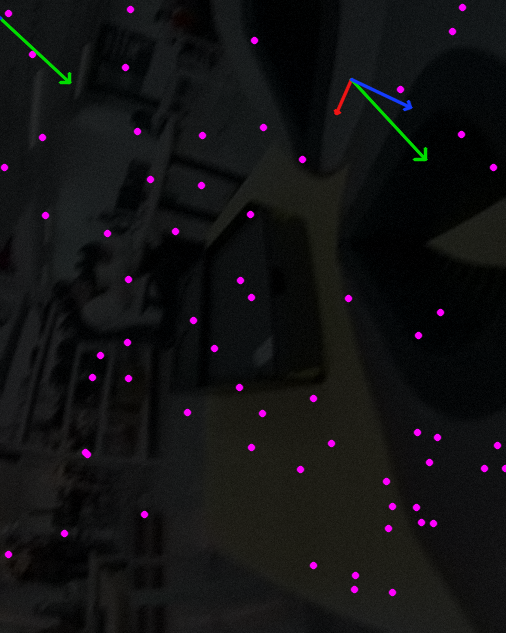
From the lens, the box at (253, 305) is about 1.07 metres away.
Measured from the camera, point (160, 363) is 10.03 metres away.
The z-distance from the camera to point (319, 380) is 0.99 metres.
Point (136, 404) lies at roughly 9.42 metres from the camera.
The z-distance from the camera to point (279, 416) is 1.15 metres.
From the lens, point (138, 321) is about 5.45 metres away.
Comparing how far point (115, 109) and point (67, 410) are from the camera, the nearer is point (67, 410).
